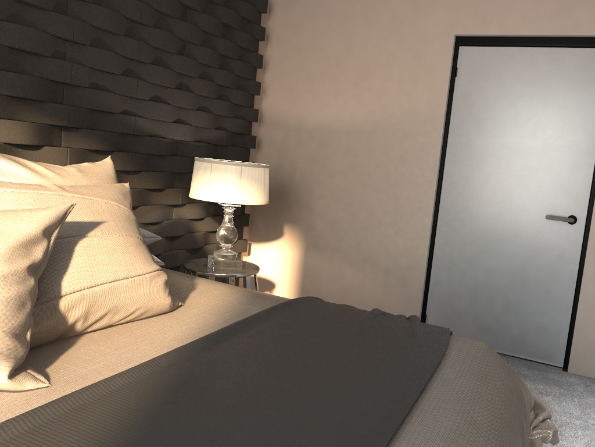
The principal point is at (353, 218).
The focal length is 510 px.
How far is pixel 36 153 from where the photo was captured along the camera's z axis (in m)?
2.31

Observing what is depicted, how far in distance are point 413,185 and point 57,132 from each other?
2.17 metres

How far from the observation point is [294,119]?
12.9 ft

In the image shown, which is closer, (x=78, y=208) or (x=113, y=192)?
(x=78, y=208)

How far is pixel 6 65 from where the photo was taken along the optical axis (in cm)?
213

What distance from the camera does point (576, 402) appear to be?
2.82 m

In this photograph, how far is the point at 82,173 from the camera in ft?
6.12

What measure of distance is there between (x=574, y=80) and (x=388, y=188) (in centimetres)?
139

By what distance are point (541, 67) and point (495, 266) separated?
1.33 m

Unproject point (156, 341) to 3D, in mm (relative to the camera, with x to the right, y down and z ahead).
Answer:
(-556, 345, 1437)

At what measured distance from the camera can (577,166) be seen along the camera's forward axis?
10.6ft

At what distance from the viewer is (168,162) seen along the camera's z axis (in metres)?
3.08

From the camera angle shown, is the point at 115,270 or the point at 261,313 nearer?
the point at 115,270

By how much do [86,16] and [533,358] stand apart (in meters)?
3.25

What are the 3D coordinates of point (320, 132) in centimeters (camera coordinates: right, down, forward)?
(-25, -65, 385)

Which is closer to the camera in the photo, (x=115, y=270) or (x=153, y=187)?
(x=115, y=270)

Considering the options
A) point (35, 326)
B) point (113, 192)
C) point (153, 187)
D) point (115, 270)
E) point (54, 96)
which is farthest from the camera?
point (153, 187)

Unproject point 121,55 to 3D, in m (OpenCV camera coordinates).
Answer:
(-1.21, -0.85, 2.66)

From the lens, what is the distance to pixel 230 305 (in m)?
1.83

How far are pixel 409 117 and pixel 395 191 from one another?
1.72 ft

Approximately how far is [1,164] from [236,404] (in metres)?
1.18

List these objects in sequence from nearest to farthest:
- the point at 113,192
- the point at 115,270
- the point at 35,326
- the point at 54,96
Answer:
the point at 35,326 < the point at 115,270 < the point at 113,192 < the point at 54,96

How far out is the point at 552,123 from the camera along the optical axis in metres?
3.27
